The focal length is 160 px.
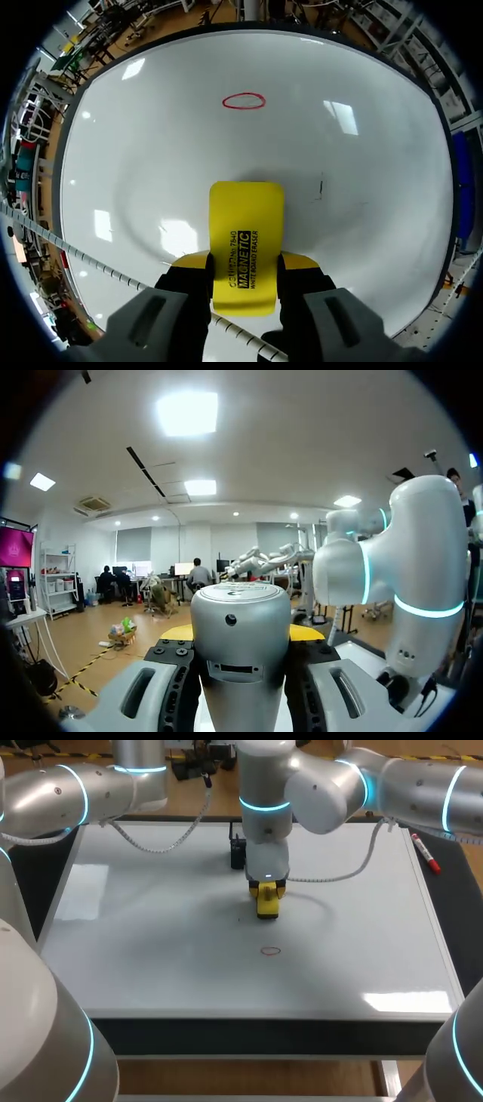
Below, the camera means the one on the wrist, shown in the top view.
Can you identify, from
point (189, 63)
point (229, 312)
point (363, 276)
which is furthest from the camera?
point (189, 63)

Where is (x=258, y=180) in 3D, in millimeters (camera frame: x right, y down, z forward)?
(11, -3, 136)

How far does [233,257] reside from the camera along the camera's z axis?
0.090m

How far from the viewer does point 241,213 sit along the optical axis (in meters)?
0.092

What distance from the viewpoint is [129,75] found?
0.161 metres

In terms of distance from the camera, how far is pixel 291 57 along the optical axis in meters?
0.148

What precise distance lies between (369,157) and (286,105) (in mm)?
106

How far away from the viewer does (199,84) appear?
0.488 feet

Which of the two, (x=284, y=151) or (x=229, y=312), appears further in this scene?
(x=284, y=151)

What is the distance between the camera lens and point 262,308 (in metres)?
0.086

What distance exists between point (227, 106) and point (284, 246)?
0.143m

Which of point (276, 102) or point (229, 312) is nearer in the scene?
point (229, 312)

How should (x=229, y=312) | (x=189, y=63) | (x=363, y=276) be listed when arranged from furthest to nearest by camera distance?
(x=189, y=63), (x=363, y=276), (x=229, y=312)

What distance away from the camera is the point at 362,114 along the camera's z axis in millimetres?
137

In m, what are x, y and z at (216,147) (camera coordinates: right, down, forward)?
(-0.027, -0.034, 0.141)

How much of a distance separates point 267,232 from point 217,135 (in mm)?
98

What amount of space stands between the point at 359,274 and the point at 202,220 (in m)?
0.178

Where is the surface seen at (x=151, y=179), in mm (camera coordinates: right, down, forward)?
(-94, -5, 141)

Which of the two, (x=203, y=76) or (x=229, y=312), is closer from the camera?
(x=229, y=312)

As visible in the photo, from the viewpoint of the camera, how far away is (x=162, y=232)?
13.6 cm

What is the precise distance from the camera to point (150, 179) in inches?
5.56

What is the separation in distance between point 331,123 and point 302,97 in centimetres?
4.1

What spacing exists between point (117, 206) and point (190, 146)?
11.5cm
